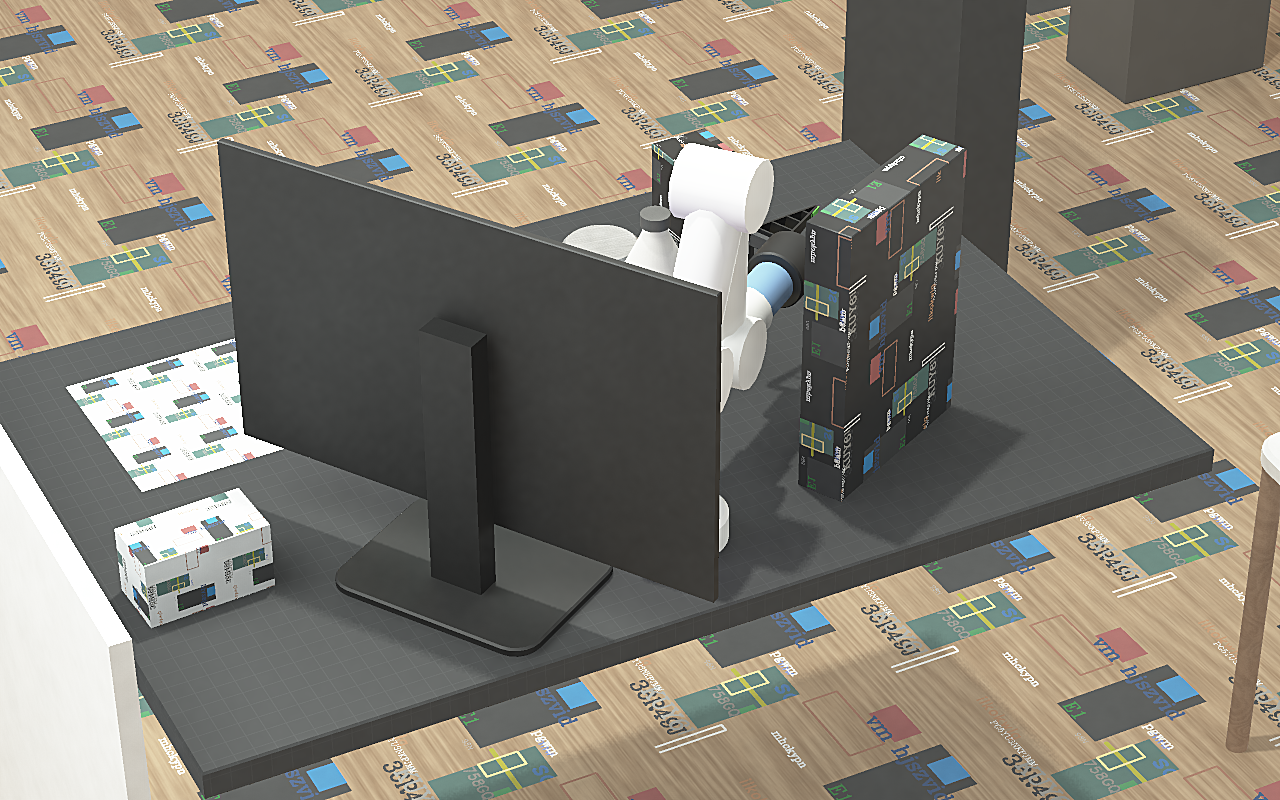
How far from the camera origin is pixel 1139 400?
310.7cm

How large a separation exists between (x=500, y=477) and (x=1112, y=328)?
211.0 centimetres

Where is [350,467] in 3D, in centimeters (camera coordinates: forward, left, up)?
(287.6, 27.0, -6.3)

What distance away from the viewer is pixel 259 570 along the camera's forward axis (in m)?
2.838

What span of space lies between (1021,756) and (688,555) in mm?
1291

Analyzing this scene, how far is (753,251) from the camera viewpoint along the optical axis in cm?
322.2

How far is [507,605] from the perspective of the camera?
281.5cm

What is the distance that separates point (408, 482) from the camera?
2.844m

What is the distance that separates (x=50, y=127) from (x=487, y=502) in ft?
8.728

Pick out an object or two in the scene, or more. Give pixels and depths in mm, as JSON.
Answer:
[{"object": "box", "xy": [880, 315], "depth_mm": 2899}]

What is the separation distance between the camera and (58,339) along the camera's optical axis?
4.687 meters

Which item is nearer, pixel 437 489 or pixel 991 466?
pixel 437 489

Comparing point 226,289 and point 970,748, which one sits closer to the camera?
point 970,748

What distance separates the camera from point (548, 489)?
2.752m

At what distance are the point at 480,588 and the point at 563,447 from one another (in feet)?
0.612

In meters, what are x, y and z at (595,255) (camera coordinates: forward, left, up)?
(2.589, 0.037, 0.121)

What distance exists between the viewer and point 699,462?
263.8 cm

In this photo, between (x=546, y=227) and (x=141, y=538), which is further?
(x=546, y=227)
